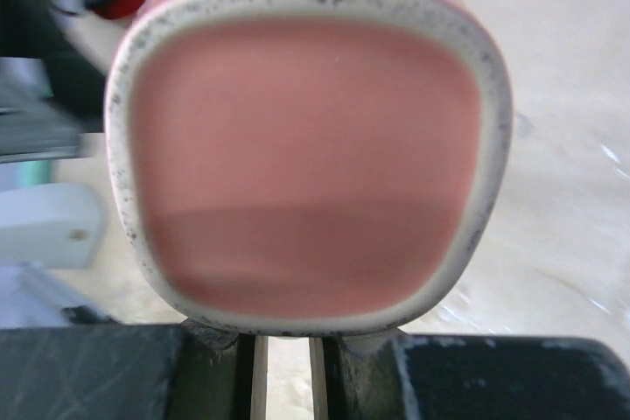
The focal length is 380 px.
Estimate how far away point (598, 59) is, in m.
0.245
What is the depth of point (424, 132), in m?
0.063
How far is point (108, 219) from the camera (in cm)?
53.4
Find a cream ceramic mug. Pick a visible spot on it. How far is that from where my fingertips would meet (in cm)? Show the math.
Where the fingertips would meet: pixel (288, 282), depth ≈ 14.8 cm
Cream ceramic mug: pixel (310, 114), depth ≈ 6.1 cm
Ahead = object depth − fingertip depth = 6.1 − 14.8 = -8.7 cm
Right of the fingertips ≈ 0.5 cm
Down from the fingertips ≈ -4.2 cm
Straight-line distance = √(ahead² + right² + down²) = √((-8.7)² + 0.5² + (-4.2)²) = 9.7 cm
